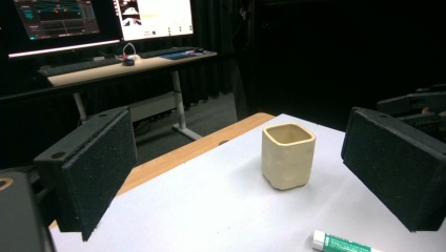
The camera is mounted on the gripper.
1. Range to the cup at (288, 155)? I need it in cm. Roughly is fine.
41
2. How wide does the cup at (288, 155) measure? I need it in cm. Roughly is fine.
9
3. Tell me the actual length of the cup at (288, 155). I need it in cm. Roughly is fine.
13
